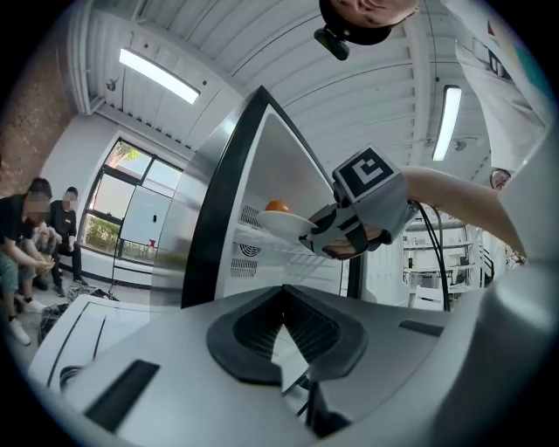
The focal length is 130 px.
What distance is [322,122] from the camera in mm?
1548

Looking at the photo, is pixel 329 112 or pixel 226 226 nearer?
pixel 226 226

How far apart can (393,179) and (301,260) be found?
0.391 m

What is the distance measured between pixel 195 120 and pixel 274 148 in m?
2.469

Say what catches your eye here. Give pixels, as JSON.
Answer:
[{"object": "plate", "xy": [287, 223]}]

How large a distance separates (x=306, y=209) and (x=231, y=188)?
356 millimetres

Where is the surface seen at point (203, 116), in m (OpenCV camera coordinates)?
(-1.172, -1.642, 1.524)

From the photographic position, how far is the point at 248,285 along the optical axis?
0.356 meters

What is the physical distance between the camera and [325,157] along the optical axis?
2.229 m

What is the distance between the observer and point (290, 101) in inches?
51.59

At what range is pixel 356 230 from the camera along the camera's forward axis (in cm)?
13.4

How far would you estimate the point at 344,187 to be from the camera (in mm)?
132

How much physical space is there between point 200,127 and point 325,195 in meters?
2.547

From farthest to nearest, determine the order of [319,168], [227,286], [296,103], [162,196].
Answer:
[162,196]
[296,103]
[227,286]
[319,168]

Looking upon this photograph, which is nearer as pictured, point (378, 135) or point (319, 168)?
point (319, 168)

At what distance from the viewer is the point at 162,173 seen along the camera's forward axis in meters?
2.192

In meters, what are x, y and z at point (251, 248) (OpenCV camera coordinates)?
(-0.082, 0.072, 0.370)

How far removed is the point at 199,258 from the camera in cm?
7.9
